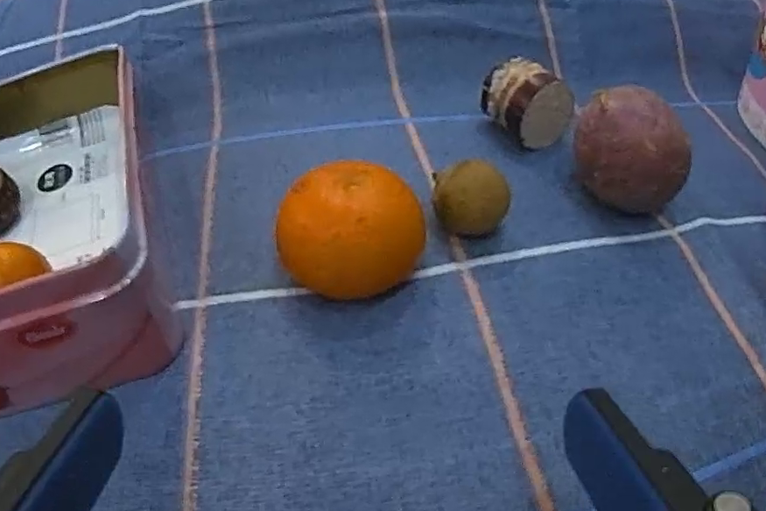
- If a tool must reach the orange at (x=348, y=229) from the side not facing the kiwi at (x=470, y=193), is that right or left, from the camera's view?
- left
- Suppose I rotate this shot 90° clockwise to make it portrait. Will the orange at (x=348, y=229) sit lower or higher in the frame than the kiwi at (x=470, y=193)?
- higher
